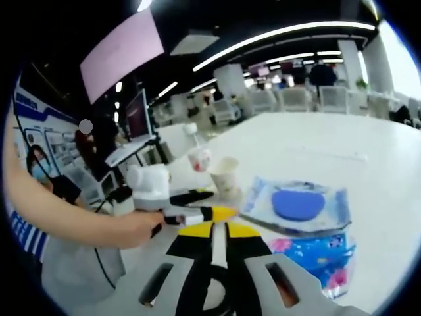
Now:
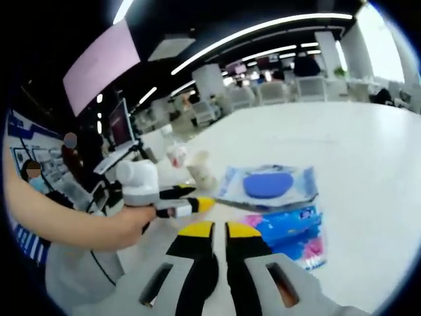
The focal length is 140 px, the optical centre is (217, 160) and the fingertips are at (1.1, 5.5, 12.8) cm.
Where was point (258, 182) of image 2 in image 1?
[288, 200]
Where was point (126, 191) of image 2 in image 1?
[135, 195]
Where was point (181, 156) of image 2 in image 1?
[205, 160]
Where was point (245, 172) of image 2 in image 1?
[274, 186]
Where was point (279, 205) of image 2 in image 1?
[310, 230]
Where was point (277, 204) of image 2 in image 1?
[309, 229]
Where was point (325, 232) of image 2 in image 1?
[354, 264]
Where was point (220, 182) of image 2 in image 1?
[246, 194]
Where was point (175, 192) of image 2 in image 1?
[191, 197]
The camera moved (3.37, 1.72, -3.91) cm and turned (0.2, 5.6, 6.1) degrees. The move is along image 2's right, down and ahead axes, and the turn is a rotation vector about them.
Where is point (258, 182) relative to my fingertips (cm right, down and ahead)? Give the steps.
Same point in image 1: (288, 200)
Lens distortion: too large to triangulate
Depth by eye ≈ 28.6 cm
Right of the camera ≈ 8.7 cm
Down from the camera ≈ 4.7 cm
Offset = (right, down, depth) - fingertips = (8.7, 4.7, 28.6) - (1.1, 5.5, 12.8) = (7.6, -0.8, 15.8) cm
Between the fingers? no
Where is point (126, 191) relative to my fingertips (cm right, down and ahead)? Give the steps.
Same point in image 1: (135, 195)
Lens distortion: too large to triangulate
Depth by eye ≈ 18.2 cm
Right of the camera ≈ -14.2 cm
Down from the camera ≈ 4.8 cm
Offset = (right, down, depth) - fingertips = (-14.2, 4.8, 18.2) - (1.1, 5.5, 12.8) = (-15.3, -0.7, 5.4) cm
Between the fingers? no
